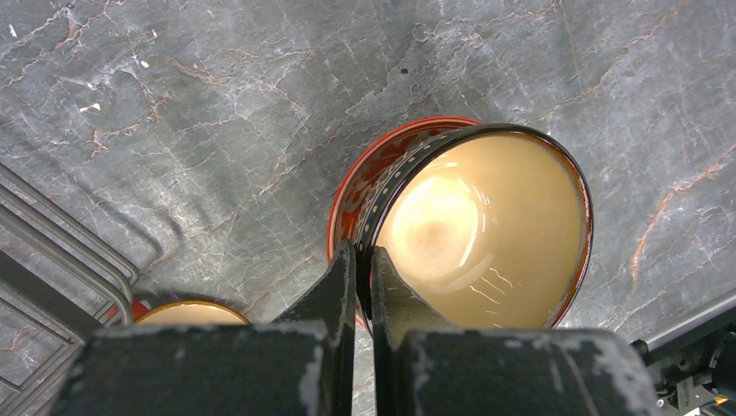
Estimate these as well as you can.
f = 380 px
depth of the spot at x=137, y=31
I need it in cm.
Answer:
18 cm.
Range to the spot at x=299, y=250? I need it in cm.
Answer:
22 cm.
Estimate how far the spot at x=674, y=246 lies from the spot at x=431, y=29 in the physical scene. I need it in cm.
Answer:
27 cm.
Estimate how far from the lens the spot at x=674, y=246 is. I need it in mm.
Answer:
304 mm.
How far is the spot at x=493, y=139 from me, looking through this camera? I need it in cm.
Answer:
15 cm.
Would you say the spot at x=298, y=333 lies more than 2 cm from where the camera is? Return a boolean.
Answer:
True
